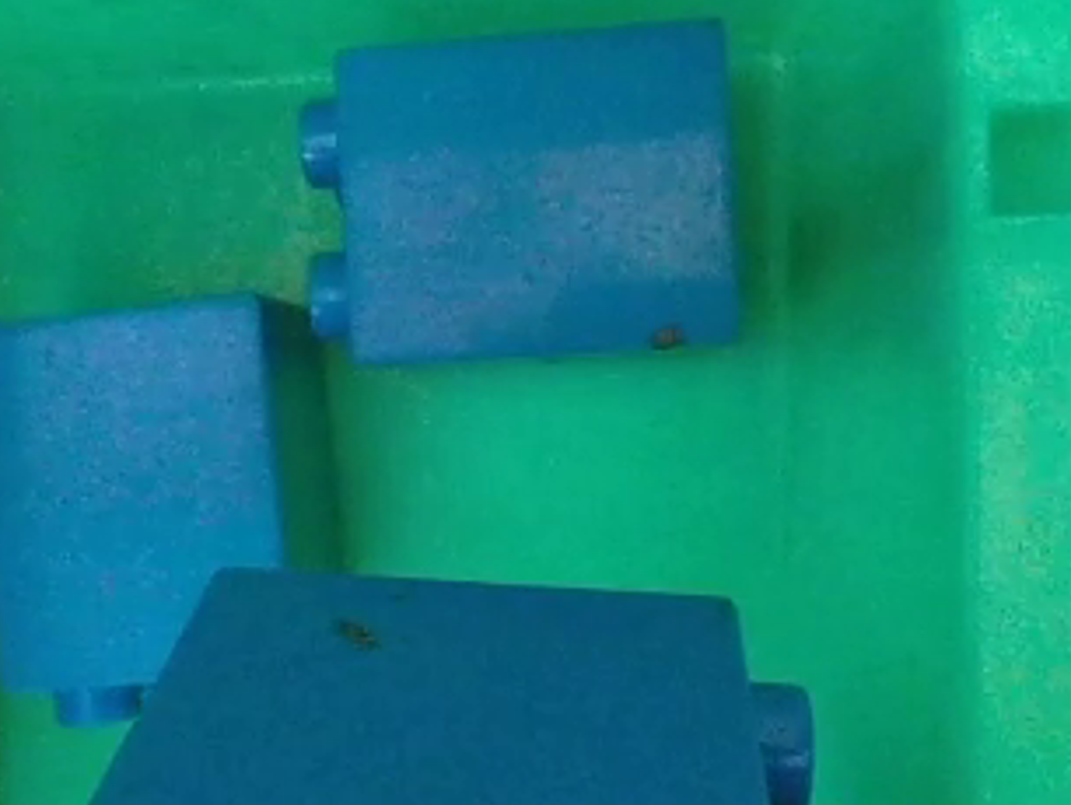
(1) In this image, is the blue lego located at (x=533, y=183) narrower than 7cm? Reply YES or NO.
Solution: YES
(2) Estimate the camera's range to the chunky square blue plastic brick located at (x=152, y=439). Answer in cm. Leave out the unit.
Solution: 13.9
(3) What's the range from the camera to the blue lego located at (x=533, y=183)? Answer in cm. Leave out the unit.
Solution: 13.4
